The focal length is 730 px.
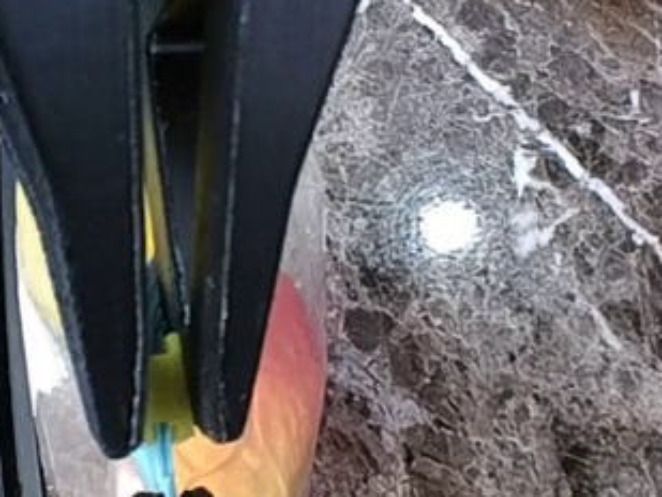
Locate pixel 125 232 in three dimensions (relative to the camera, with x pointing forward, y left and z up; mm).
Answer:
(72, 21, 1)

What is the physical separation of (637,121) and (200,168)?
0.760 feet

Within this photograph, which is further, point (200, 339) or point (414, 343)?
point (414, 343)

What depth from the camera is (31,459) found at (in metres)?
0.254

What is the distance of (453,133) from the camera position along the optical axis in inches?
11.05

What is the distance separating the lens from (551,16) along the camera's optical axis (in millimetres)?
295

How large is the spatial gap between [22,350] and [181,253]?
215mm

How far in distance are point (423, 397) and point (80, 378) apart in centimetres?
17.6

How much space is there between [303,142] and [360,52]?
23.8 cm

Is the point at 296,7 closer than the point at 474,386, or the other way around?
the point at 296,7

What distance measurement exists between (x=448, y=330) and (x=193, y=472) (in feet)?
0.409

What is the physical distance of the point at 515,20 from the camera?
29.7 cm

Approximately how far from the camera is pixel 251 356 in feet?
0.279

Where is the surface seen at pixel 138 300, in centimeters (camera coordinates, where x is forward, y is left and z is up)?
(7.6, 2.0, -0.6)

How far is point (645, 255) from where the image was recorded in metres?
0.246

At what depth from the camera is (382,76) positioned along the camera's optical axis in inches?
11.76

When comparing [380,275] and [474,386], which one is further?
[380,275]

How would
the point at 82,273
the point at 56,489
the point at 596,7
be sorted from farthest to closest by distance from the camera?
the point at 596,7 → the point at 56,489 → the point at 82,273

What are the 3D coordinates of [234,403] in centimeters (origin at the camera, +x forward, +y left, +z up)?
(8.6, 1.1, -1.9)

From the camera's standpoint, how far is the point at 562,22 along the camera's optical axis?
11.50 inches

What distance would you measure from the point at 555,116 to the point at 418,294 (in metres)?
0.088

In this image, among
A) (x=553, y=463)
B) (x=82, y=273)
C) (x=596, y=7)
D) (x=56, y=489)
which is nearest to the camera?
(x=82, y=273)

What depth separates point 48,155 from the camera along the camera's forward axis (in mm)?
66
